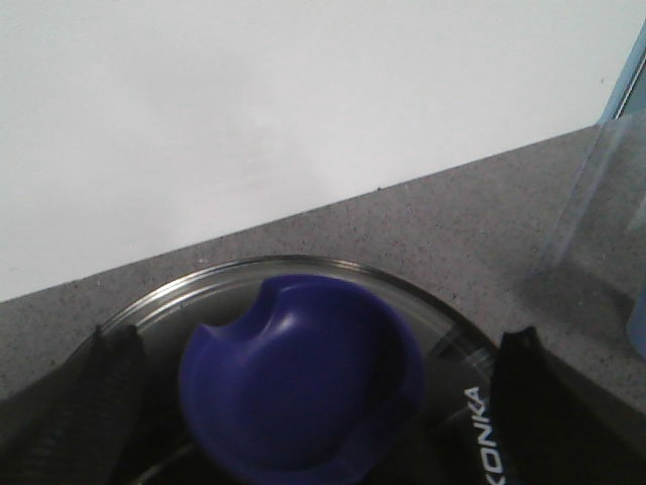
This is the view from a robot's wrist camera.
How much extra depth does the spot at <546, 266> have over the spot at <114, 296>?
0.070 metres more distance.
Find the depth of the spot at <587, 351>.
Its depth is about 0.379 metres.
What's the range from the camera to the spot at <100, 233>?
0.374 metres.
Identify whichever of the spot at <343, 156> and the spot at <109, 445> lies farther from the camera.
The spot at <343, 156>, I'd say.
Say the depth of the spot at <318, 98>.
Approximately 0.404 metres.
